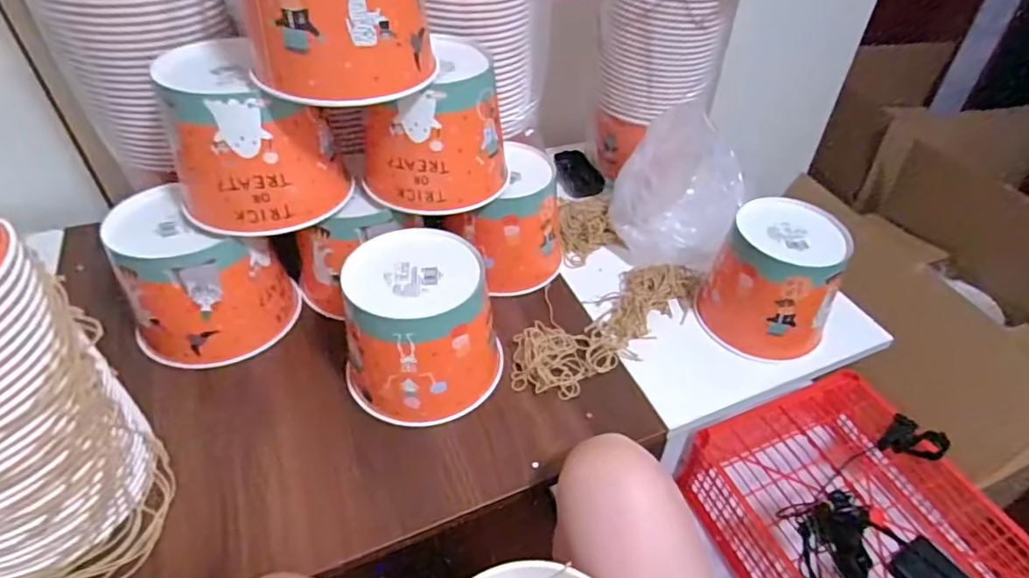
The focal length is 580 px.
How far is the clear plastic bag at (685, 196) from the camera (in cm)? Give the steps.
Edge pixels: (691, 100), (692, 269)
True size: about 22.3 cm
Size in pixels = sqrt((692 - 691)^2 + (269 - 100)^2) = 169 px
Distance = focal length * true size / size in pixels = 580 * 22.3 / 169 = 76.5 cm
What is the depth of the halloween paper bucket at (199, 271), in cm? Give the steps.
Edge pixels: (171, 183), (237, 362)
True size: about 20.3 cm
Size in pixels = sqrt((237 - 171)^2 + (362 - 183)^2) = 191 px
Distance = focal length * true size / size in pixels = 580 * 20.3 / 191 = 61.6 cm
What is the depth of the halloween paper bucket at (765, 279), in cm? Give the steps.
Edge pixels: (814, 205), (742, 354)
True size: about 20.0 cm
Size in pixels = sqrt((814 - 742)^2 + (354 - 205)^2) = 165 px
Distance = focal length * true size / size in pixels = 580 * 20.0 / 165 = 70.3 cm
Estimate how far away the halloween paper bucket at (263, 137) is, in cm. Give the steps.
Edge pixels: (227, 38), (280, 234)
True size: about 19.8 cm
Size in pixels = sqrt((280 - 227)^2 + (234 - 38)^2) = 203 px
Distance = focal length * true size / size in pixels = 580 * 19.8 / 203 = 56.6 cm
